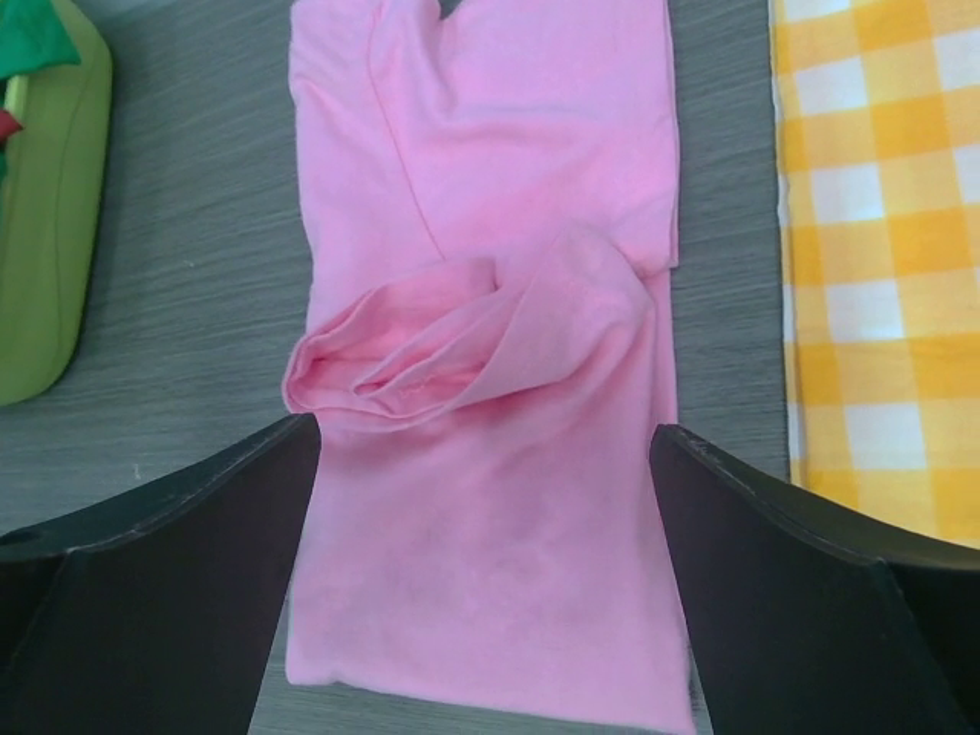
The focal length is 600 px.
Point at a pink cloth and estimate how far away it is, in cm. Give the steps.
Position in the image: (481, 366)
Edges: (290, 367), (672, 365)
Apparent size = √((672 - 290)² + (367 - 365)²) = 382 px
Real size ≈ 18.1 cm
Distance from the camera = focal length × real size / apparent size = 600 × 18.1 / 382 = 28.4 cm
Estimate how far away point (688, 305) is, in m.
0.274
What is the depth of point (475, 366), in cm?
27.0
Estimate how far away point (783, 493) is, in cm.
9.7
